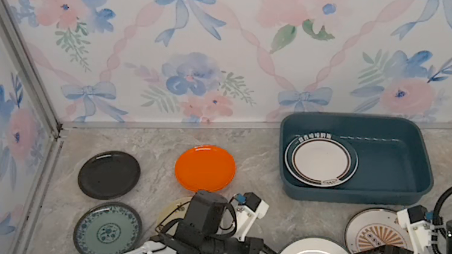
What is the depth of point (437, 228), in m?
0.769
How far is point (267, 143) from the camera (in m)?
1.199
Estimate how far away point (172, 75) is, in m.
1.148
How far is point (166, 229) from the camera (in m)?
0.749
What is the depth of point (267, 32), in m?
1.057
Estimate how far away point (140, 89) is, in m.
1.181
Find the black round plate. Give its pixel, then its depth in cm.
(106, 174), 112.2 cm
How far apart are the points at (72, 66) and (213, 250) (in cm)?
65.0
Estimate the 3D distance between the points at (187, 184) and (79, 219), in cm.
26.1
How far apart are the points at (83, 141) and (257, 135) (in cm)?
46.5
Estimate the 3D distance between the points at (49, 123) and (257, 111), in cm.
57.0
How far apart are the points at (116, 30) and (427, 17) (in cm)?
71.4
